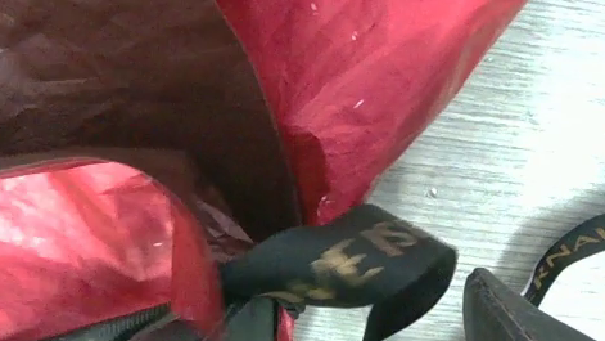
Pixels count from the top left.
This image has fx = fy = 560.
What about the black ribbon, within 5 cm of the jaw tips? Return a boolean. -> true
